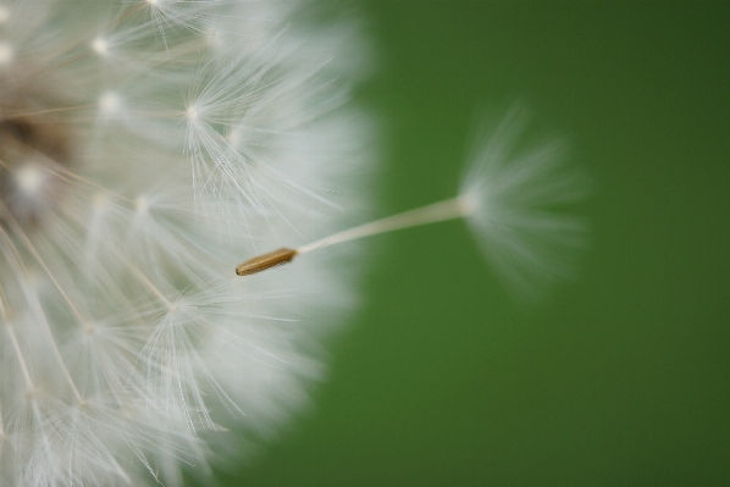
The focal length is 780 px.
> The spot at (175, 396) — depth (centimeters)? A rough figure will do.
3 cm
> How far does the thin white stem at (399, 222) lie from the point of view of this shot (centimeters)? A rough figure will do.
3 cm
> For this image, determine the depth of the single dandelion seed at (495, 214). Give it in centimeters. A rough figure will do.
4 cm
